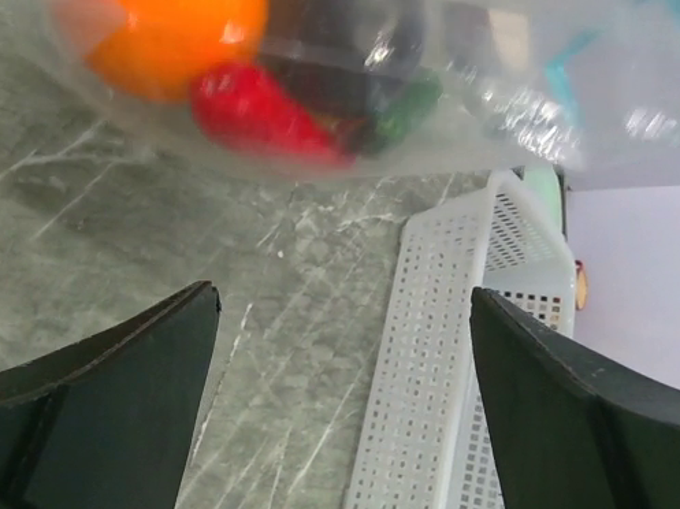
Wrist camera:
Question: Which of point (480, 272) and point (375, 316) is at the front, depth-wise?
Answer: point (480, 272)

Question: What depth would a depth sensor at the camera report for point (81, 468)? (in mm)
Answer: 84 mm

Question: Estimate the distance between the camera and point (37, 464). (in mm)
Answer: 73 mm

